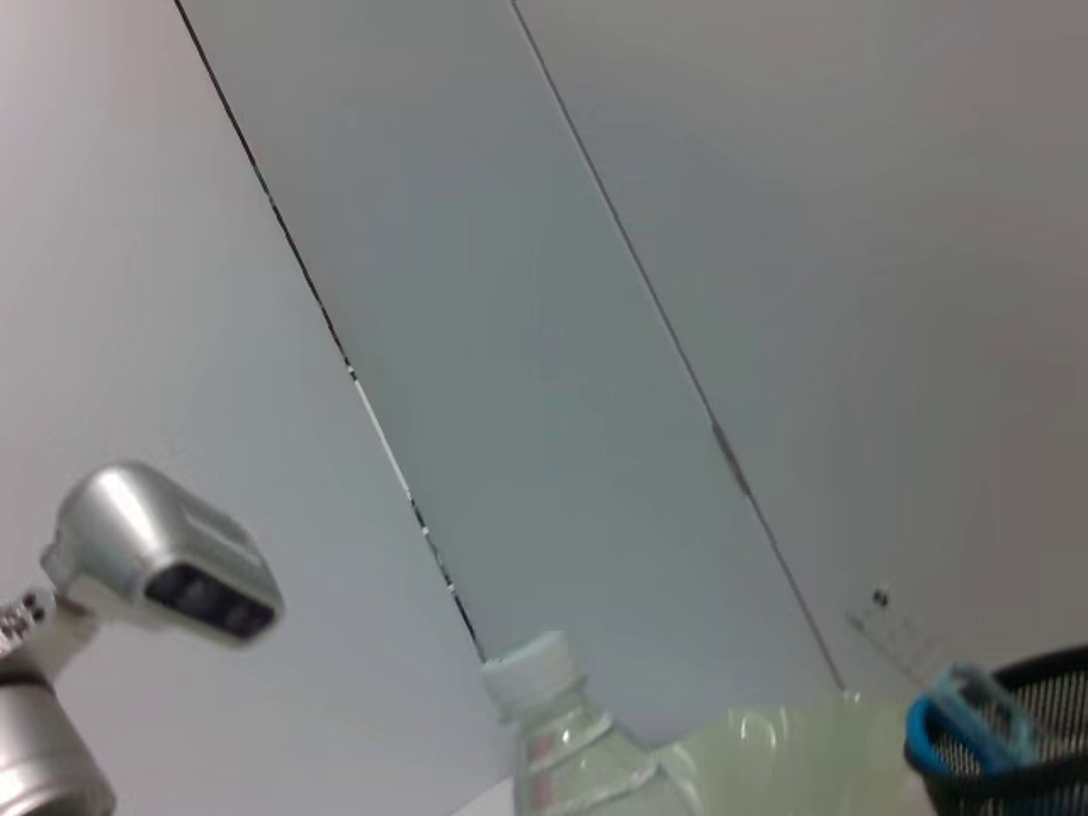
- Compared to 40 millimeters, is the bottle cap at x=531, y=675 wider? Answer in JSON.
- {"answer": false}
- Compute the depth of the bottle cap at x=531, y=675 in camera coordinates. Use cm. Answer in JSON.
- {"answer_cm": 34.0}
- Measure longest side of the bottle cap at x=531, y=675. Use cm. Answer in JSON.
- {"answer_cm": 2.9}
